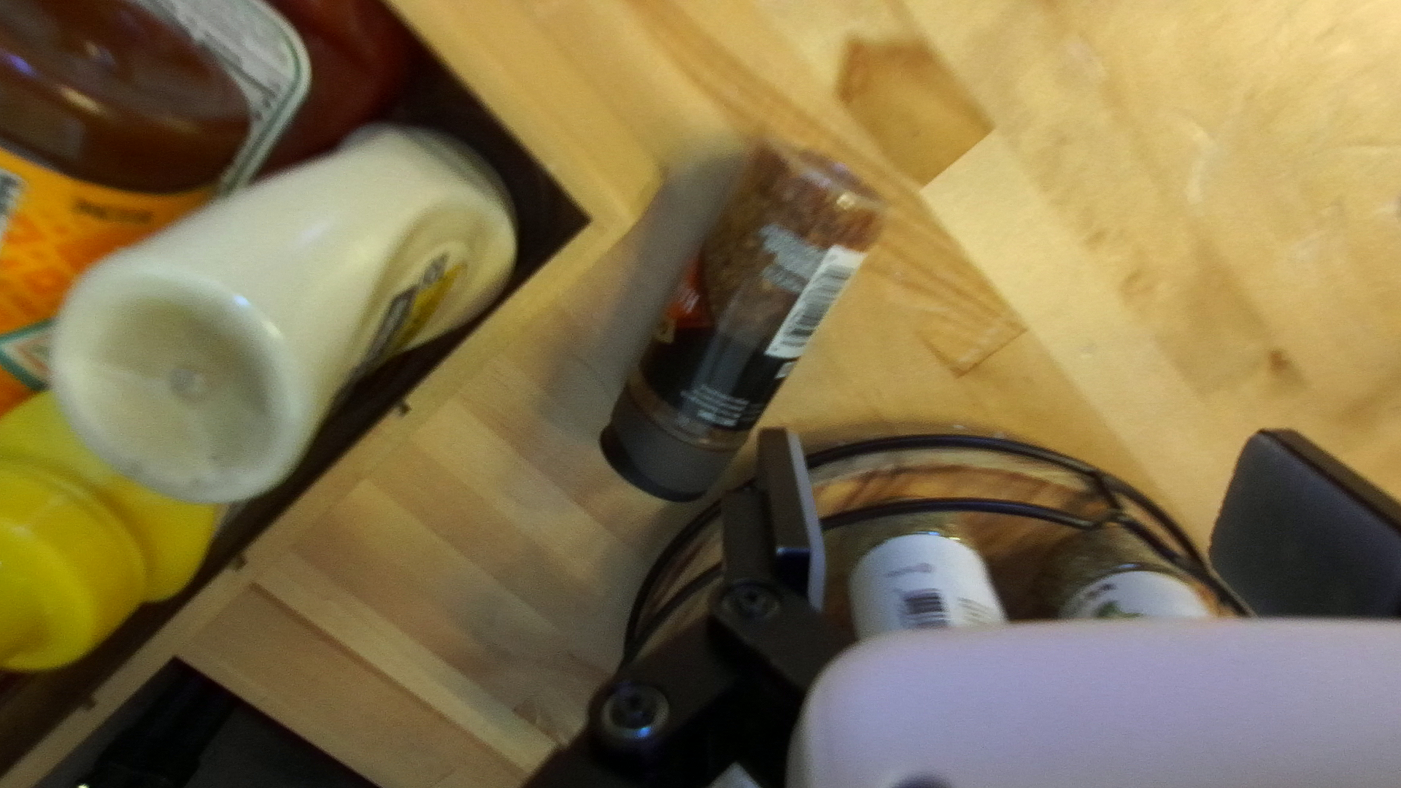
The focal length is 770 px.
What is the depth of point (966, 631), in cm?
8.2
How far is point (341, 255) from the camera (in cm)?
12.5
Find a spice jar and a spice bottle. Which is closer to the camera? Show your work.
Spice jar: pixel (916, 584), depth ~ 23.1 cm
Spice bottle: pixel (795, 233), depth ~ 20.2 cm
Comparison: 20.2 < 23.1
Closer: spice bottle
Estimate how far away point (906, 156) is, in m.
0.231
